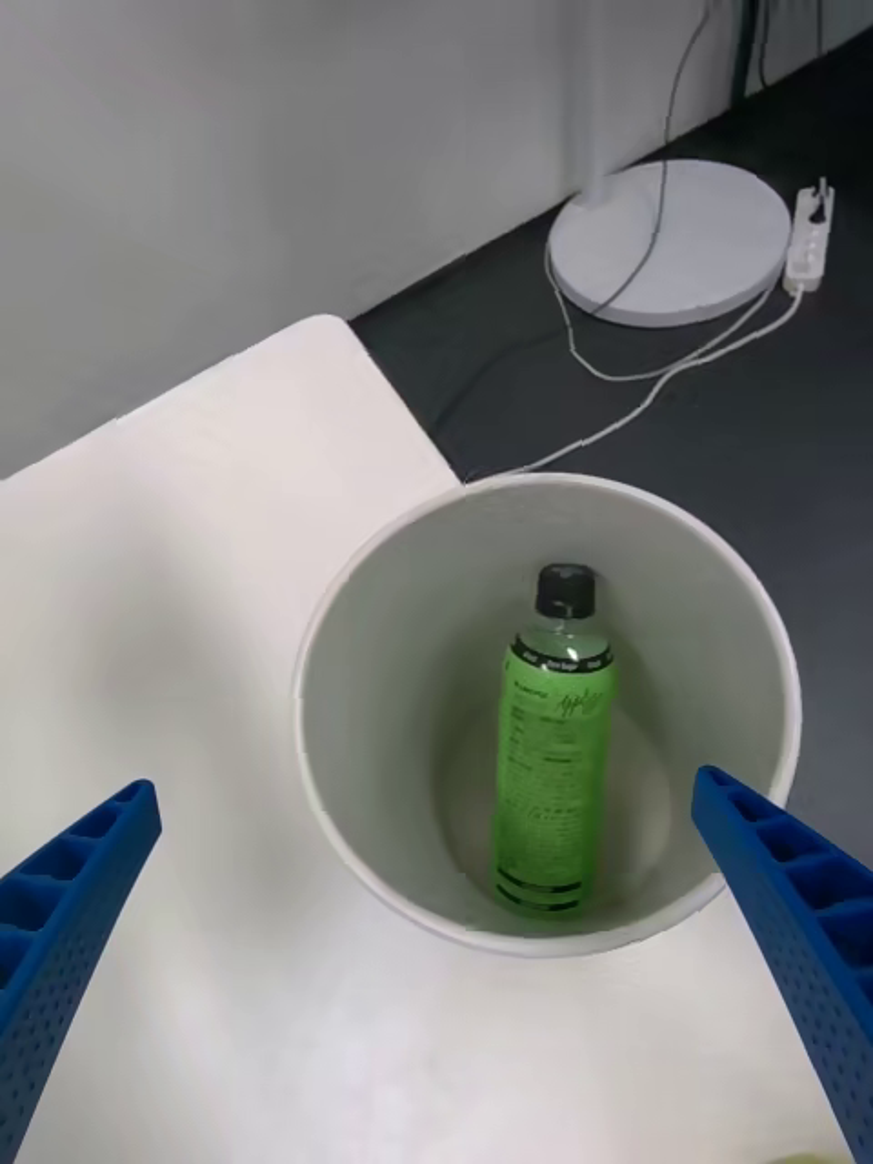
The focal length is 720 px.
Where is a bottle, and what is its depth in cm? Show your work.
Location: (553, 741)
Opposite edges: (499, 736), (606, 745)
Span in the image = sqrt((606 - 499)^2 + (745 - 736)^2) = 107 px
True span: about 5.7 cm
Distance = focal length * true span / span in the image = 720 * 5.7 / 107 = 38.4 cm
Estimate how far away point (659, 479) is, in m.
1.453
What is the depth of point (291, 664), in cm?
58.7
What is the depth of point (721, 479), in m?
1.422
